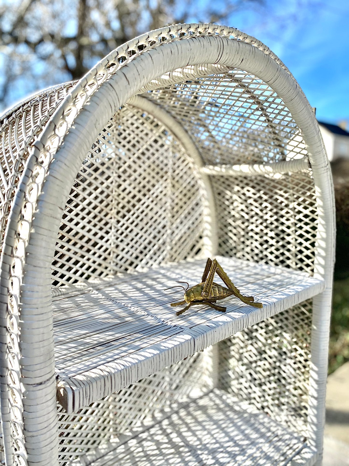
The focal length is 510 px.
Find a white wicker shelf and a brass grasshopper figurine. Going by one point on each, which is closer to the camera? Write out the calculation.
White wicker shelf: pixel (152, 326), depth ≈ 73.7 cm
Brass grasshopper figurine: pixel (212, 290), depth ≈ 81.2 cm
Comparison: 73.7 < 81.2
Answer: white wicker shelf
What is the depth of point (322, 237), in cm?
93.4
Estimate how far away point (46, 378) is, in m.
0.582
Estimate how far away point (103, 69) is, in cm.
60.8
